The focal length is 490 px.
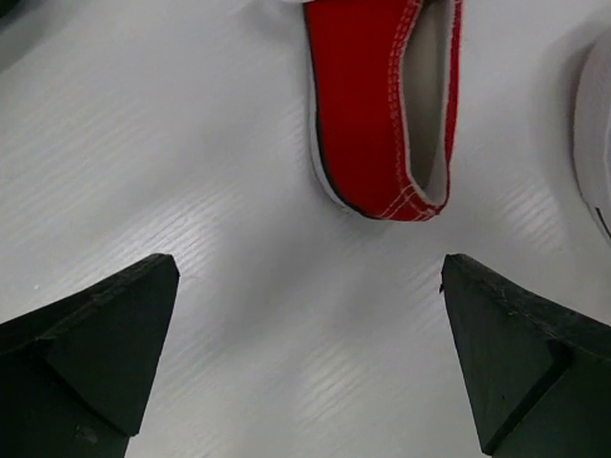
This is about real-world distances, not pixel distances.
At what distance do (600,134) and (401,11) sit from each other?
112mm

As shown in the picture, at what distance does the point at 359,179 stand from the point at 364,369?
0.340 ft

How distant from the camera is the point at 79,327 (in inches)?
3.74

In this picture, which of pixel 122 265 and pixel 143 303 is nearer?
pixel 143 303

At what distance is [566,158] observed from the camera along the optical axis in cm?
24.7

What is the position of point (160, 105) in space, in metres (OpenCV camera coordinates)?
(-0.070, -0.060, 0.238)

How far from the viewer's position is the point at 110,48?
23.5cm

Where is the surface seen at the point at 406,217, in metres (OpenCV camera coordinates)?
(0.037, -0.004, 0.180)

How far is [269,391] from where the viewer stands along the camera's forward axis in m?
0.247

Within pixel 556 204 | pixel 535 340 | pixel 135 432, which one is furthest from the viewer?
pixel 556 204

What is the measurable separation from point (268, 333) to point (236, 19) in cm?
15.5

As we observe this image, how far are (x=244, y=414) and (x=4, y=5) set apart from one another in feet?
0.690

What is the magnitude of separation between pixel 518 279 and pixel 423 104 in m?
0.116

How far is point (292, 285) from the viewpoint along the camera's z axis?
245 mm

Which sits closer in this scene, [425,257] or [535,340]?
[535,340]

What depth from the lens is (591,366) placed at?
0.217 ft

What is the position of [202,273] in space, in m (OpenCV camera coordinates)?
(-0.050, 0.021, 0.242)

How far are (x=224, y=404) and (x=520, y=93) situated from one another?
0.712 feet

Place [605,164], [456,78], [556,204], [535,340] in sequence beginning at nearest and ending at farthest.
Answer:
[535,340] → [456,78] → [605,164] → [556,204]

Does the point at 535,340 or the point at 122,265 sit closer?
the point at 535,340

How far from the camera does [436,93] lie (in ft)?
0.610

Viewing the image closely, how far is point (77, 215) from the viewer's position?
239mm

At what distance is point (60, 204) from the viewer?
238mm
